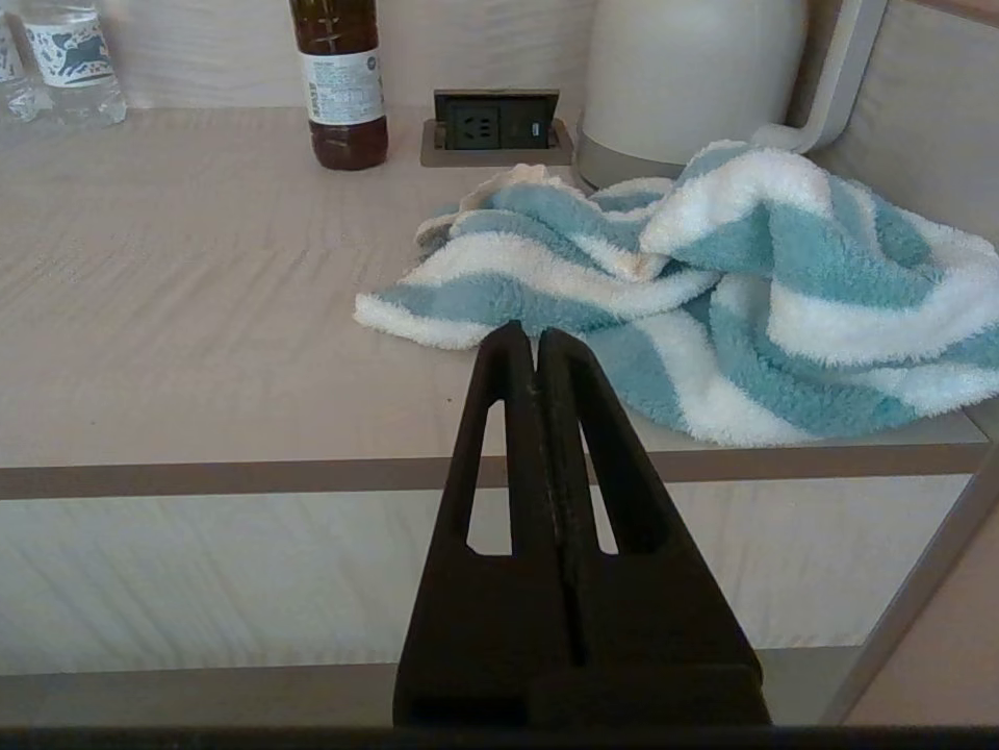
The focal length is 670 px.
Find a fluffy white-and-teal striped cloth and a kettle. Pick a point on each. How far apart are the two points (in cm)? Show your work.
Fluffy white-and-teal striped cloth: pixel (796, 316), depth ≈ 26.1 cm
Kettle: pixel (694, 58), depth ≈ 40.8 cm
Offset across the image ≈ 17.3 cm
Depth offset = 40.8 - 26.1 = 14.7 cm
Straight-line distance = sqrt(offset across the image^2 + depth offset^2) = sqrt(17.3^2 + 14.7^2) = 22.7 cm
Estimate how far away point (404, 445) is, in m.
0.302
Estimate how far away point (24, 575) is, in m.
0.328
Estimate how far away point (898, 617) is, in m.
0.389
